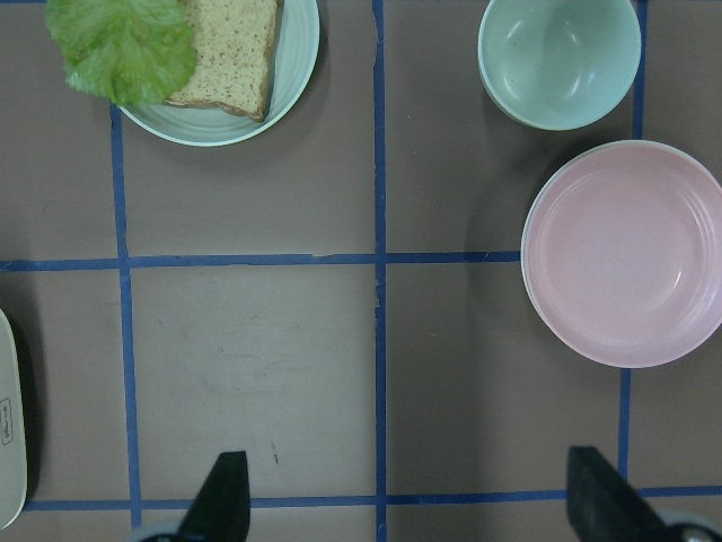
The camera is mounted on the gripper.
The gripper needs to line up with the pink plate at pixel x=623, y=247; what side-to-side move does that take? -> 23.2 cm to the right.
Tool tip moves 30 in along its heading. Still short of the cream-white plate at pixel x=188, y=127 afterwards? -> No.
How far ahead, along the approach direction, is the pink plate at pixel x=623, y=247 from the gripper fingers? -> Roughly 34.7 cm.
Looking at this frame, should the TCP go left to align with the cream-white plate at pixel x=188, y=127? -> Yes.
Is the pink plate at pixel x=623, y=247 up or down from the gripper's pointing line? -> Up.
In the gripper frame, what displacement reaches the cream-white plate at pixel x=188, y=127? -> 17.4 cm to the left, 15.3 cm up, 33.3 cm forward.
